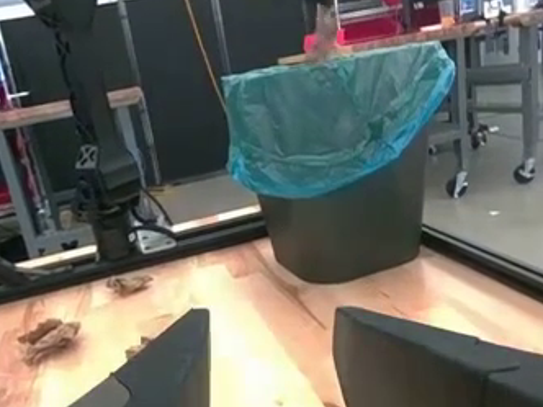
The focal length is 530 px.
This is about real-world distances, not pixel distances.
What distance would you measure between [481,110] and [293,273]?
3.527 metres

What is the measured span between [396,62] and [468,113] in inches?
133.29

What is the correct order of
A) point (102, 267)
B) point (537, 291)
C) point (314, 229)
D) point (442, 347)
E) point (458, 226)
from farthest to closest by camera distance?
1. point (458, 226)
2. point (102, 267)
3. point (314, 229)
4. point (537, 291)
5. point (442, 347)

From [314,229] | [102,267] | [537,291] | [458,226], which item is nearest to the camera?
[537,291]

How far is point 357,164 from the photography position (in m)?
0.542

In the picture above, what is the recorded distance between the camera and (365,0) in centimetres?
539.1

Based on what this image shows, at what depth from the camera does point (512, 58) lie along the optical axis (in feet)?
11.543

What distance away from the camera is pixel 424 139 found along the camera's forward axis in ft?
1.919

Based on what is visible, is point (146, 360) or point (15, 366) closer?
point (146, 360)

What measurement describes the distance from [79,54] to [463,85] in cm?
321.1

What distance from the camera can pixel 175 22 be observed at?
4.903 meters

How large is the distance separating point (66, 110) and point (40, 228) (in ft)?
2.294

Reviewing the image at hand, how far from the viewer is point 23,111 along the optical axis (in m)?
2.423

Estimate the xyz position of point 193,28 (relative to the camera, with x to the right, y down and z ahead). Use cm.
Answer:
(-73.1, -161.5, 494.9)

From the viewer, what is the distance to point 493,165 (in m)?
3.902

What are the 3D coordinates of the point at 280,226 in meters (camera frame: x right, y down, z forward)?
(0.009, 0.028, 0.625)

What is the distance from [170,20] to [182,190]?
5.145ft

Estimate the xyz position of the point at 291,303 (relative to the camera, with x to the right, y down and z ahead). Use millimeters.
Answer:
(21, 107, 566)

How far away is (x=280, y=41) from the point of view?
5098mm

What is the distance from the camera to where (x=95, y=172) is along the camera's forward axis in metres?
0.682

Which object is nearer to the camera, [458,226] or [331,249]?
[331,249]

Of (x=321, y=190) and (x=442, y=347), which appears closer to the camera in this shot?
(x=442, y=347)

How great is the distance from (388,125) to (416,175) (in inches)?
3.14
